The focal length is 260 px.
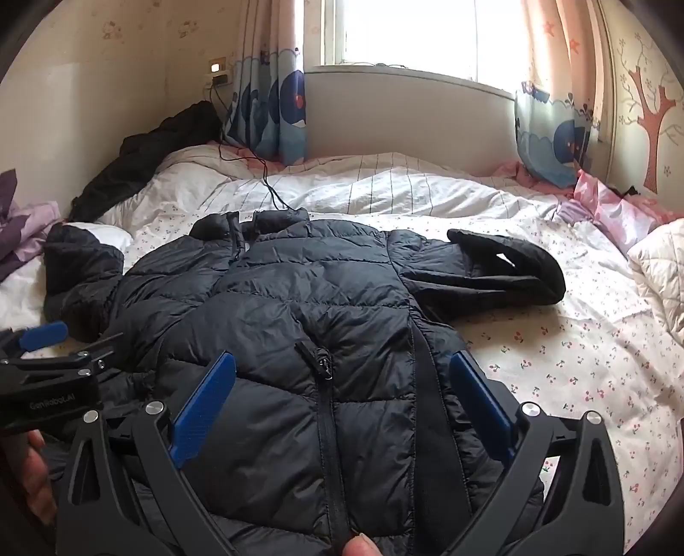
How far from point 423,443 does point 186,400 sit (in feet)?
0.570

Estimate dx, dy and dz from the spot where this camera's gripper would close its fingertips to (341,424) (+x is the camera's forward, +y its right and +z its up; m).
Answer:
(0.049, -0.002, -0.071)

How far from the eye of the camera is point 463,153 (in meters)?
0.989

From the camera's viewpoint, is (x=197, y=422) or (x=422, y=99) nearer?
(x=197, y=422)

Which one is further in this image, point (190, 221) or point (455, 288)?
point (190, 221)

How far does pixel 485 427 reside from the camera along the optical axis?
7.5 cm

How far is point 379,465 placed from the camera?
15.8 cm

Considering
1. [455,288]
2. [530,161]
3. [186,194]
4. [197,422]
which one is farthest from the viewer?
[530,161]

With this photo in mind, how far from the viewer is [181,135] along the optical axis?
790 millimetres

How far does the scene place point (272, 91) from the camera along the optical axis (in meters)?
0.799

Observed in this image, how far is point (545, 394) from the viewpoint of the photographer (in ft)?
0.687

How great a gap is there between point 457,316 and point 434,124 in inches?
38.19

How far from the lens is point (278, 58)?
71.3 centimetres

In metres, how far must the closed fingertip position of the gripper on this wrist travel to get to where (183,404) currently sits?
0.080

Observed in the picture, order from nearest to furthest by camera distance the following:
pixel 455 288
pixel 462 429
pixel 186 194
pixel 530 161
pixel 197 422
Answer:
pixel 197 422
pixel 462 429
pixel 455 288
pixel 186 194
pixel 530 161

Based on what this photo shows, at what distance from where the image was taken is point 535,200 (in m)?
0.699

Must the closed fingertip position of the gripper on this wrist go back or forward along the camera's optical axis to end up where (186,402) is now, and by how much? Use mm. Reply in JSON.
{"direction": "back", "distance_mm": 57}

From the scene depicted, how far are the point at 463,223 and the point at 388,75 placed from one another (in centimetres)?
75.7

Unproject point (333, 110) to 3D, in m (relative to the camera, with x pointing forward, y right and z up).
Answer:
(0.946, -0.035, 0.710)

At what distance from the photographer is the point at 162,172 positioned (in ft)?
2.282

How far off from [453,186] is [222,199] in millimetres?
686

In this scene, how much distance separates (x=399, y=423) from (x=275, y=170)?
37.19 inches

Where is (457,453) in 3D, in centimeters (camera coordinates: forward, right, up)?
(16.0, 8.9, -13.3)

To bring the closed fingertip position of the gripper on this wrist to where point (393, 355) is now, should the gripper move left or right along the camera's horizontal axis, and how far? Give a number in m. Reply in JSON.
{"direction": "right", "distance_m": 0.044}

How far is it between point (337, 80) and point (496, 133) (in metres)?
0.737

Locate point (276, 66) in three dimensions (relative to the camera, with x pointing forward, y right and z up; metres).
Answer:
(0.739, -0.245, 0.803)

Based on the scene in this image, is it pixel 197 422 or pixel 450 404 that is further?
pixel 450 404
